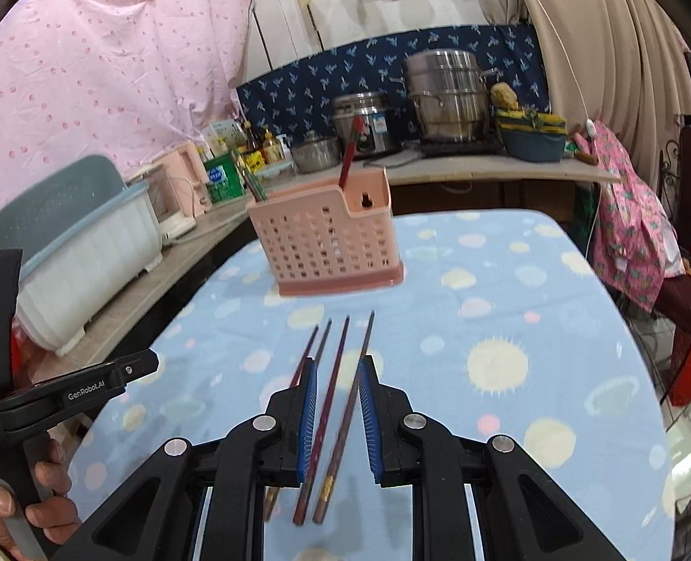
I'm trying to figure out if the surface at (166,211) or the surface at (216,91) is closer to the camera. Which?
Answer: The surface at (166,211)
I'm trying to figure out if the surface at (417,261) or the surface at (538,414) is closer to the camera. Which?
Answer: The surface at (538,414)
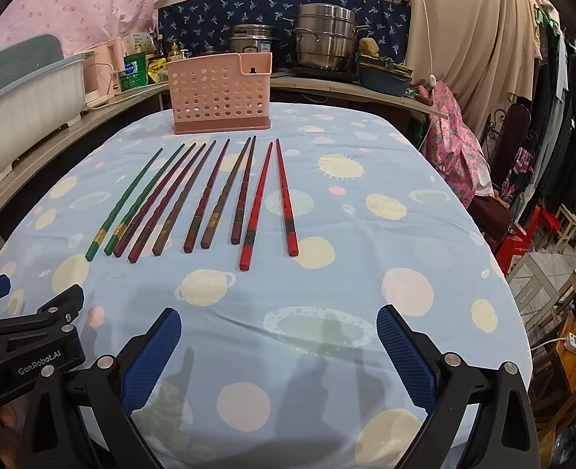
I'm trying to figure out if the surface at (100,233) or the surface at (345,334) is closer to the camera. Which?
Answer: The surface at (345,334)
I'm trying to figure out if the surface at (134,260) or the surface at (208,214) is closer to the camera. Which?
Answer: The surface at (134,260)
